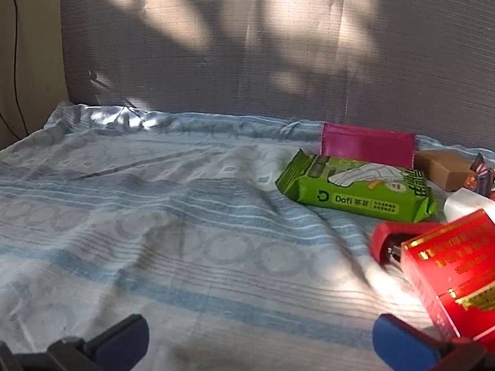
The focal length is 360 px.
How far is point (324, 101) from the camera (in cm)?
43.5
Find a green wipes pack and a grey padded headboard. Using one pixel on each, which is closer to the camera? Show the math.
Green wipes pack: pixel (387, 193), depth: about 26.4 cm
Grey padded headboard: pixel (443, 21), depth: about 34.3 cm
Depths: 26.4 < 34.3
Closer: green wipes pack
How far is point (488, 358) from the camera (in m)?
0.08
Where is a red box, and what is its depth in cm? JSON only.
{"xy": [478, 291], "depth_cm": 14.7}
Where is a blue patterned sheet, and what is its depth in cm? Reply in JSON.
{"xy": [116, 212], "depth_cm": 25.1}
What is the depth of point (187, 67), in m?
0.44
